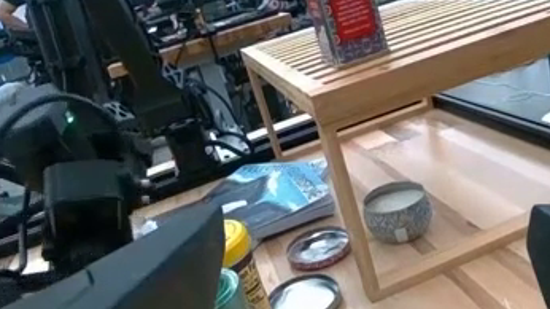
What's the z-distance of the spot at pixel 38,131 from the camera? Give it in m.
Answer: Somewhere near 0.380 m.
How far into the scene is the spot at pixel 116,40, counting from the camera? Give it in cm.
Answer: Roughly 61.6 cm from the viewpoint.
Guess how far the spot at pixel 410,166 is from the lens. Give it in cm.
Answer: It's about 58.9 cm away.
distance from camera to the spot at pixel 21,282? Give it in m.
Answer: Estimated at 0.349 m.
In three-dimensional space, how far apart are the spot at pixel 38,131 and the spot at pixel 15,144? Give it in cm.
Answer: Somewhere around 1.8 cm.
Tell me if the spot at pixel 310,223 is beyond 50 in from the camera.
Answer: Nope
